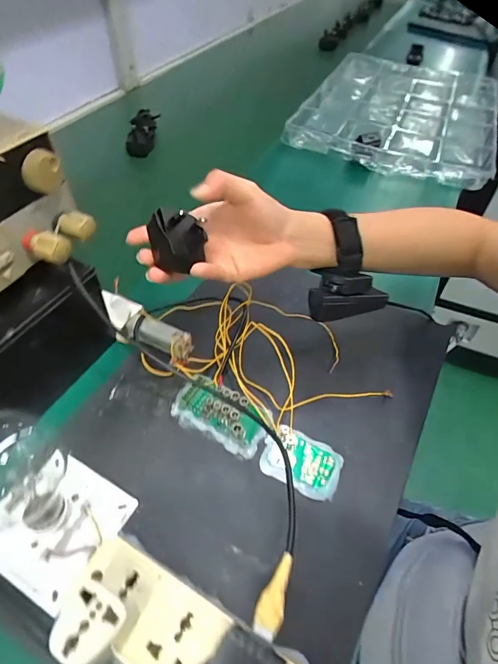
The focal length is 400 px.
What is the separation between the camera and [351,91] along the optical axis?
0.948m

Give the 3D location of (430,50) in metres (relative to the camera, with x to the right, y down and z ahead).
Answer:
(0.534, -0.827, 1.165)

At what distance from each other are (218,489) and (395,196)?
0.614m

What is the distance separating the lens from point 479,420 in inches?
47.16

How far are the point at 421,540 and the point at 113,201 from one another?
0.825 metres

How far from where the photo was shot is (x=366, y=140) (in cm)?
68.7

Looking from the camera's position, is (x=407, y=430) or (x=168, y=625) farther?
(x=407, y=430)

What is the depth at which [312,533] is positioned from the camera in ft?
1.063

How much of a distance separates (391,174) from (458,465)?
0.944 metres

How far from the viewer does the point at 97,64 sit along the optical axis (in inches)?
39.95

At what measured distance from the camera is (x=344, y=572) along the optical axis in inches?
12.03

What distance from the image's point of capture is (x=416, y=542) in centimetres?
43.9

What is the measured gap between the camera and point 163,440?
365 mm

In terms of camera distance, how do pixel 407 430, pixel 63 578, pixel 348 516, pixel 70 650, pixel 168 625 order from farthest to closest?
pixel 407 430 → pixel 348 516 → pixel 63 578 → pixel 168 625 → pixel 70 650

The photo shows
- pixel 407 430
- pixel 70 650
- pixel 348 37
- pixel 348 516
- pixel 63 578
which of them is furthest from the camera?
pixel 348 37

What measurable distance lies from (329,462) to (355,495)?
34 millimetres

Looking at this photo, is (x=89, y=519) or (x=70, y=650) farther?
(x=89, y=519)

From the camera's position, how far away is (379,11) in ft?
4.558

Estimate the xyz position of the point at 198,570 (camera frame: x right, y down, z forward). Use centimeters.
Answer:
(-3.8, 17.9, 29.9)

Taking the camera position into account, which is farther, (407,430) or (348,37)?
(348,37)

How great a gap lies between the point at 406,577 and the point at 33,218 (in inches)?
18.91

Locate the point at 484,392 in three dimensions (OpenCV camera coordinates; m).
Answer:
(0.735, 0.189, 1.238)

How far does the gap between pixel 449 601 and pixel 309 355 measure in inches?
9.95
